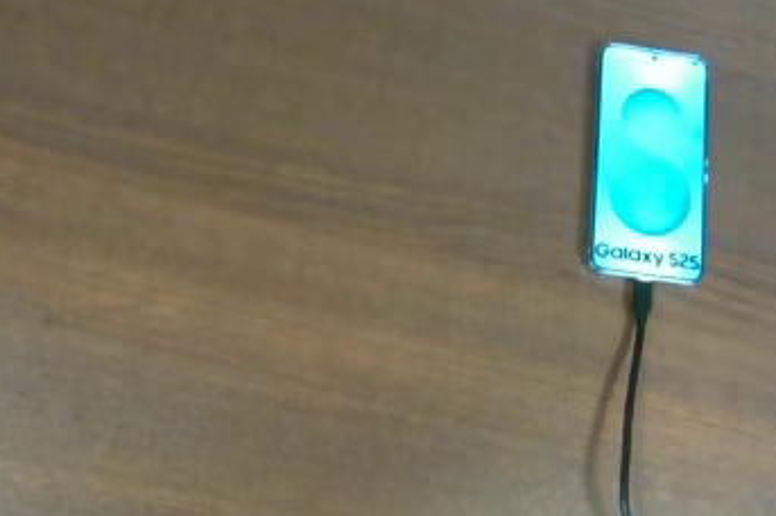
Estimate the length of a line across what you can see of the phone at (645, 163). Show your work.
Physical size: about 7.0 cm
Endpoints: (596, 160), (707, 167)
Size in the image = sqrt((707 - 596)^2 + (167 - 160)^2) = 111 px
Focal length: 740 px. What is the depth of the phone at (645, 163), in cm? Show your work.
Depth = focal length * physical size / size in the image = 740 * 7.0 / 111 = 46.7 cm
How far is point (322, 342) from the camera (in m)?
0.412
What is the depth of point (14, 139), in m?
0.411
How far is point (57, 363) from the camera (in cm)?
39.5
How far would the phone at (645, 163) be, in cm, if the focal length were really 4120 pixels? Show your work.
Depth = focal length * physical size / size in the image = 4120 * 7.0 / 111 = 259.8 cm
